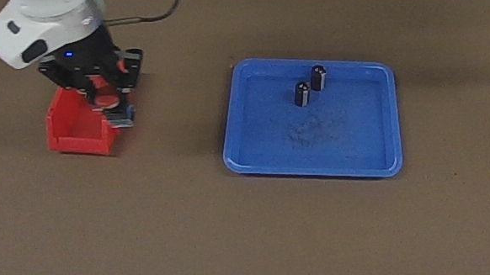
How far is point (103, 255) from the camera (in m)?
0.876
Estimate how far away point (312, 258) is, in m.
0.879
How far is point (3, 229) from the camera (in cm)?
89.9
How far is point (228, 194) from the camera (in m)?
0.944
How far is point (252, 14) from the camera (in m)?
1.204
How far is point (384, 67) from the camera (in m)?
1.086
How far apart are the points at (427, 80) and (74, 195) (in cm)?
73.2
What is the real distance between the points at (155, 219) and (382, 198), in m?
0.409
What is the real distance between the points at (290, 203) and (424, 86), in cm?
38.8
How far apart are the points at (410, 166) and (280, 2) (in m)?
0.501
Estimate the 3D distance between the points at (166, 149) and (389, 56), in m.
0.512
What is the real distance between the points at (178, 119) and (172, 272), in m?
0.301
